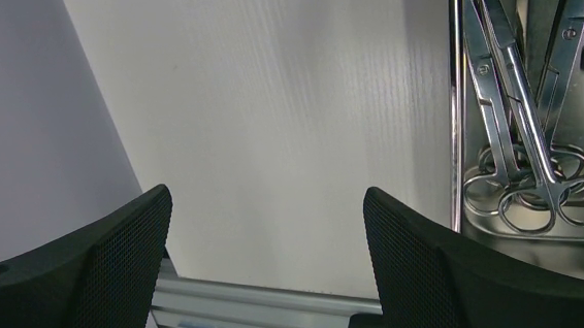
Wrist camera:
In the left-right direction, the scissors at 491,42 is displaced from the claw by 11.1 cm to the right.
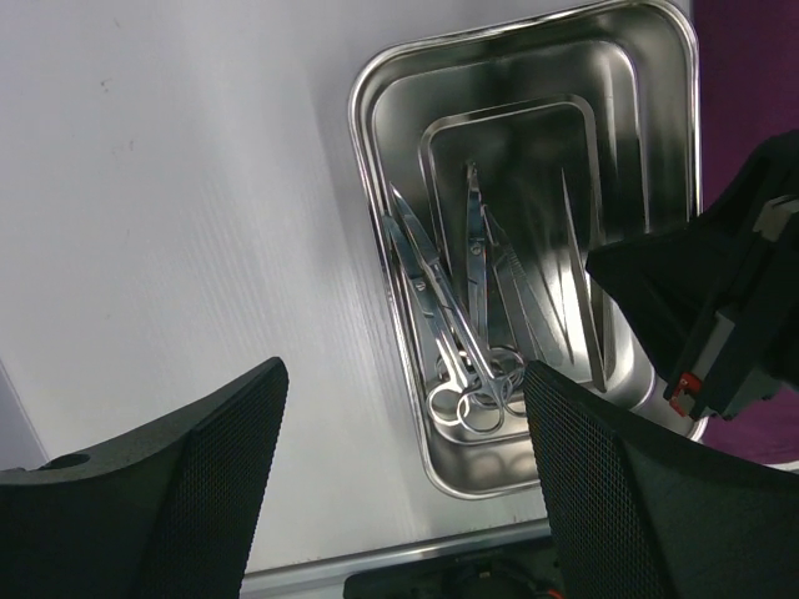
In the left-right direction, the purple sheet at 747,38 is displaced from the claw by 17.7 cm to the right.
